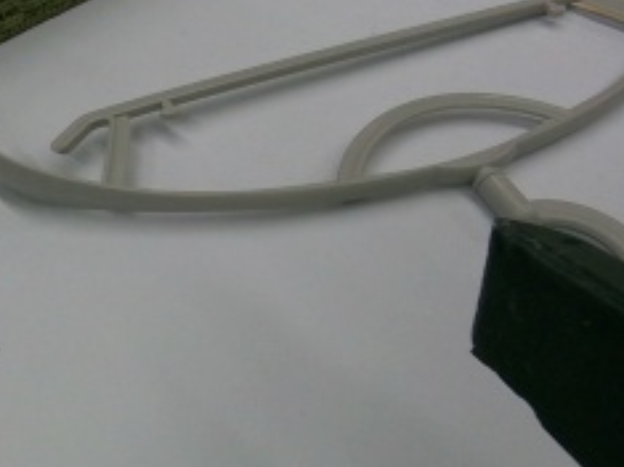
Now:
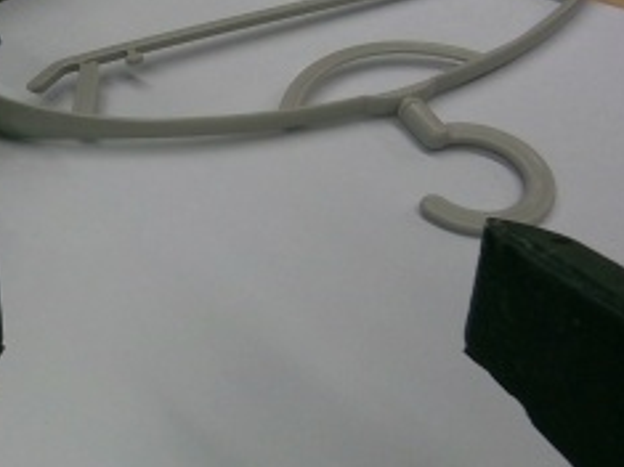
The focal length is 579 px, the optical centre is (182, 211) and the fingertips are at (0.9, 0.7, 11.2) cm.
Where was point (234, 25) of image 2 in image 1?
[281, 70]
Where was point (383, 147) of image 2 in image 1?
[458, 225]
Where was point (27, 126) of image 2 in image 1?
[52, 194]
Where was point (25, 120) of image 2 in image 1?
[49, 189]
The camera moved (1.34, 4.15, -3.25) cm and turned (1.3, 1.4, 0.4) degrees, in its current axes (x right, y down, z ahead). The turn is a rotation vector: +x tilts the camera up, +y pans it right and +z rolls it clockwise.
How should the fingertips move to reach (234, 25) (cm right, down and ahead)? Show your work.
Match in image 1: (281, 70)
Lens distortion: small
With the camera's turn undone = (281, 70) rotated by (-1.3, -1.4, -0.4) degrees = (265, 84)
Disparity in y = 84 − 25 = 59 px
Pixels from centre = 84 − 211 = -127 px
Depth = (focal length × move down − pixels from centre × move ahead) ÷ disparity = (579 × 4.15 − (-127) × (-3.25)) ÷ 59 = (2402.85 − 412.75) ÷ 59 = 1990.1 ÷ 59 = 33.7 cm
Right of the camera = (x − centre x) × depth ÷ focal length = (234 − 182) × 33.7 ÷ 579 = 3.0 cm
Down from the camera = (y − centre y) × depth ÷ focal length = (25 − 211) × 33.7 ÷ 579 = -10.8 cm
From the fingertips = (right, down, depth) − fingertips = (3.0, -10.8, 33.7) − (0.9, 0.7, 11.2) = (2.1, -11.5, 22.5) cm
If I closed now, would that point be between the fingertips? no
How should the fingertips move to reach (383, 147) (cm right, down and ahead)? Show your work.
Match in image 1: (458, 225)
Lens distortion: small
With the camera's turn undone = (458, 225) rotated by (-1.3, -1.4, -0.4) degrees = (441, 236)
Disparity in y = 236 − 147 = 89 px
Pixels from centre = 236 − 211 = 25 px
Depth = (focal length × move down − pixels from centre × move ahead) ÷ disparity = (579 × 4.15 − 25 × (-3.25)) ÷ 89 = (2402.85 − (-81.25)) ÷ 89 = 2484.1 ÷ 89 = 27.9 cm
Right of the camera = (x − centre x) × depth ÷ focal length = (383 − 182) × 27.9 ÷ 579 = 9.7 cm
Down from the camera = (y − centre y) × depth ÷ focal length = (147 − 211) × 27.9 ÷ 579 = -3.1 cm
From the fingertips = (right, down, depth) − fingertips = (9.7, -3.1, 27.9) − (0.9, 0.7, 11.2) = (8.8, -3.8, 16.7) cm
If I closed now, would that point be between the fingertips? no
